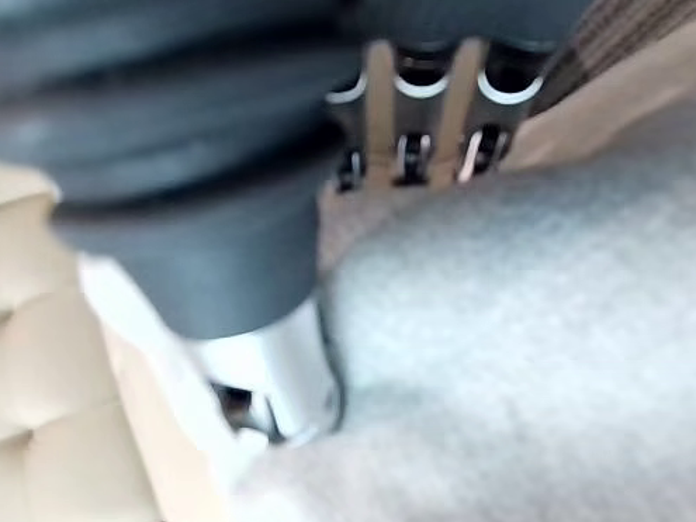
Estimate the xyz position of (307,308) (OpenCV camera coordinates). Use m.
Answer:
(-0.008, 0.009, 0.080)

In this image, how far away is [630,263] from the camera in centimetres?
8.1

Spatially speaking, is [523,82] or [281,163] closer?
[281,163]

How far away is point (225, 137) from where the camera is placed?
0.063 meters

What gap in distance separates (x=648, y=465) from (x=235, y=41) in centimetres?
9.7

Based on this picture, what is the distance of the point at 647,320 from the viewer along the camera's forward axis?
0.079 metres

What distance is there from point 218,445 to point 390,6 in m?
0.087

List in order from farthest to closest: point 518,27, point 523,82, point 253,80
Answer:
1. point 523,82
2. point 518,27
3. point 253,80

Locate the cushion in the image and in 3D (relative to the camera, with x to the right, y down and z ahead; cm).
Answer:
(565,376), at (4.1, 2.2, 8.1)

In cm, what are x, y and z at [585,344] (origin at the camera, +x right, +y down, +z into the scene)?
(4.5, 1.6, 8.1)

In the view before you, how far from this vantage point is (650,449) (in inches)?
2.95

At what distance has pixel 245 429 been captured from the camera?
0.264 feet

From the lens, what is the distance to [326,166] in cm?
7.1

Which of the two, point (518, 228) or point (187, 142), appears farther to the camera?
point (518, 228)

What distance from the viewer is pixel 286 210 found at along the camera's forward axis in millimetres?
69

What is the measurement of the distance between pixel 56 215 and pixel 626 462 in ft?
0.342

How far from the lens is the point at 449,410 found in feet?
0.277

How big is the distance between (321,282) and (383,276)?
13 millimetres
